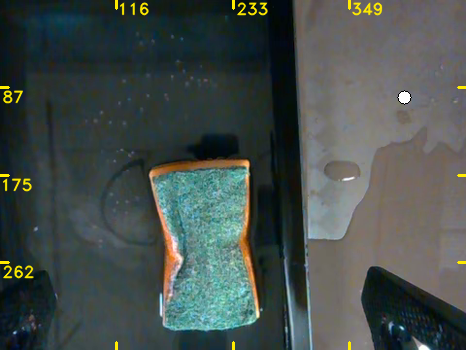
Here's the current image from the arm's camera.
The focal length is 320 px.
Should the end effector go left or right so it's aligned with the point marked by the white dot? right
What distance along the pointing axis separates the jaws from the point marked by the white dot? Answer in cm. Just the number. 12.0
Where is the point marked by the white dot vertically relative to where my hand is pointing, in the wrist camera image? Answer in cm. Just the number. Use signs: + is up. 3.1
